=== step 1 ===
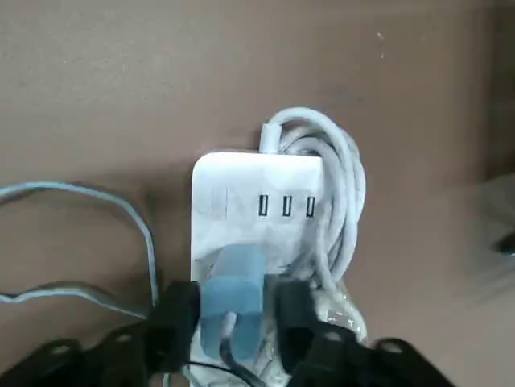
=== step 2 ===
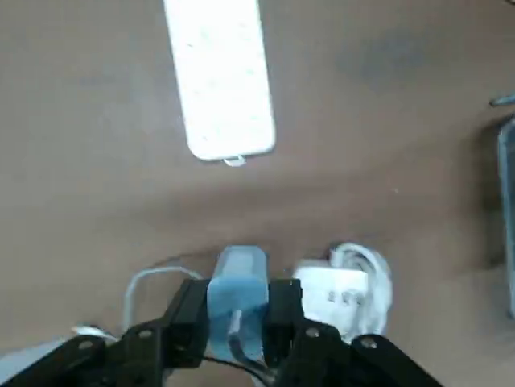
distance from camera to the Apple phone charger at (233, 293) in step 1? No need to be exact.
about 129 millimetres
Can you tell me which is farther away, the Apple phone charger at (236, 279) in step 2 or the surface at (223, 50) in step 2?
the surface at (223, 50) in step 2
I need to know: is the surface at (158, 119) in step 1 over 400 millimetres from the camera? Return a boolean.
false
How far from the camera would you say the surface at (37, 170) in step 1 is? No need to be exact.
about 163 millimetres
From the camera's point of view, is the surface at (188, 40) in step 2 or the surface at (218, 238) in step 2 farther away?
the surface at (218, 238) in step 2
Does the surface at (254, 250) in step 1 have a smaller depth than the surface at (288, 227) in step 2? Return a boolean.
true
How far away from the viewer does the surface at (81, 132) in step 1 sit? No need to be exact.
about 166 millimetres
